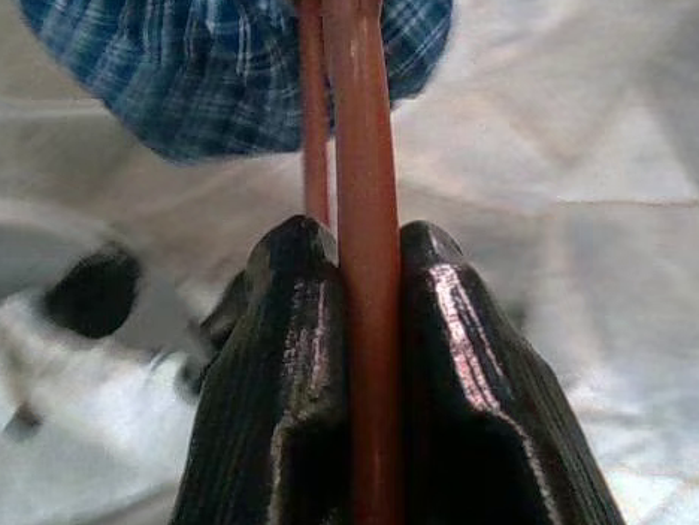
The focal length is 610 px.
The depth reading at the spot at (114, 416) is 30.5 in.
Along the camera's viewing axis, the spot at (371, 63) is 3.6 in out.
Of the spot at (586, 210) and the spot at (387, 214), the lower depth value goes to the spot at (387, 214).
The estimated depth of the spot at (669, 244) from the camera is 26.6 in.
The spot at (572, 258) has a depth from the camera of 27.2 in.
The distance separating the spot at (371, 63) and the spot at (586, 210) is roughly 26.2 in.
